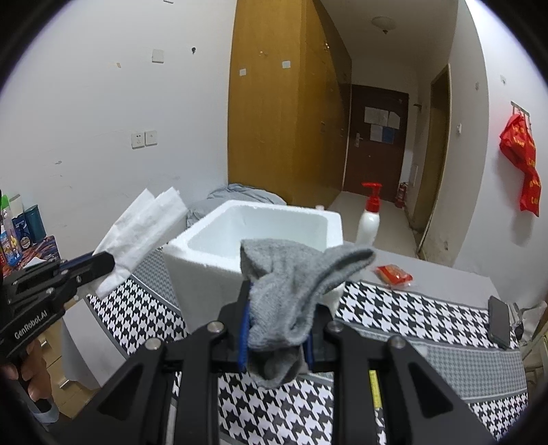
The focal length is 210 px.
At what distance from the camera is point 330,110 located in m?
1.97

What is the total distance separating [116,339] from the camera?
23.5cm

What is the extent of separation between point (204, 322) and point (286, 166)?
1371 millimetres

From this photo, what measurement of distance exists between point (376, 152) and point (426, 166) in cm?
129.9

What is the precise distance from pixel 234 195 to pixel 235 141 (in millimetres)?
447

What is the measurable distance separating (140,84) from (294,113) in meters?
1.00

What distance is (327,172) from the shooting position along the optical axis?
7.943 ft

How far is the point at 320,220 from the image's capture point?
29.3 cm

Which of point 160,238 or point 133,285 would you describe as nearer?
point 160,238

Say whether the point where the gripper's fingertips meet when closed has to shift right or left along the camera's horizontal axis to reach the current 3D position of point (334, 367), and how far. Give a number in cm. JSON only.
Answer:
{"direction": "right", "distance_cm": 2.2}

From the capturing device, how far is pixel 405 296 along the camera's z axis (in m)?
0.35

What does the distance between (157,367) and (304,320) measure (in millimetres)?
59

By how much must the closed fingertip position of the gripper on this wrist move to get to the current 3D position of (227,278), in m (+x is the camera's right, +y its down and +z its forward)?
(-0.042, 0.003, 0.047)

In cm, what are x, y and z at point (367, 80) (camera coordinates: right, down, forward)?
(162.6, -266.7, 269.3)

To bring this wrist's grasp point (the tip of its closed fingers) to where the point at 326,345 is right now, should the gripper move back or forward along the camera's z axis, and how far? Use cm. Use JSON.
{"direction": "back", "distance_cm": 5.7}

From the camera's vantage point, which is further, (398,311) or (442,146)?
(442,146)

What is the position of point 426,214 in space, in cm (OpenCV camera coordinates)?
(199.1, -23.9, 221.2)

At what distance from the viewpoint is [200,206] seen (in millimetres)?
1390

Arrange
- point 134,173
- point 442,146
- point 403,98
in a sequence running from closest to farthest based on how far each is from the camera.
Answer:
point 134,173 → point 442,146 → point 403,98

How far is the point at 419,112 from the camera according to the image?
2.35m

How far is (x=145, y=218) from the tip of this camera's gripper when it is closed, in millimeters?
121

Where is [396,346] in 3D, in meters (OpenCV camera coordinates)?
(0.046, 0.043, 0.060)

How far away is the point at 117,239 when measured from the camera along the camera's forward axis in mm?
141

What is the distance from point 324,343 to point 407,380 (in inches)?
1.44

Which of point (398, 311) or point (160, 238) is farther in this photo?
point (398, 311)

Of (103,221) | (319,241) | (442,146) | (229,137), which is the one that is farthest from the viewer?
(442,146)

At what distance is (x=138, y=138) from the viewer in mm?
890
